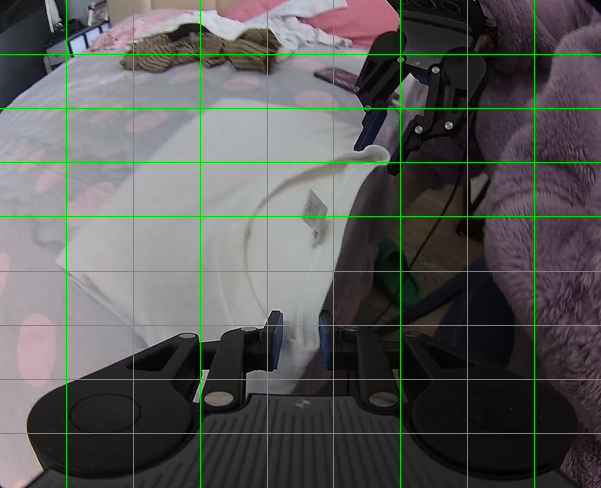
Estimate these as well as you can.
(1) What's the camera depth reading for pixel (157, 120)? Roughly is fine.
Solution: 36cm
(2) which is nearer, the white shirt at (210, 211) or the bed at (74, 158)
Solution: The white shirt
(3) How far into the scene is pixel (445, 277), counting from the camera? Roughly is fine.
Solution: 76cm
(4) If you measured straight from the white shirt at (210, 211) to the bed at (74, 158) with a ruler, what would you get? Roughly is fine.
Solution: 31cm
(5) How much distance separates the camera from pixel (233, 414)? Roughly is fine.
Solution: 5cm
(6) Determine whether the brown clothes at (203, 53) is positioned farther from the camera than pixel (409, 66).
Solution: Yes
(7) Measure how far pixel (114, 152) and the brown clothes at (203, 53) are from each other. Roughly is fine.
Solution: 36cm
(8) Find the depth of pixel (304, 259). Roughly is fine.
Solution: 18cm
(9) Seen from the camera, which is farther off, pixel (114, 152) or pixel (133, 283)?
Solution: Pixel (114, 152)
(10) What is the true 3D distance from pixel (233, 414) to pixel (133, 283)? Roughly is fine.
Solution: 19cm
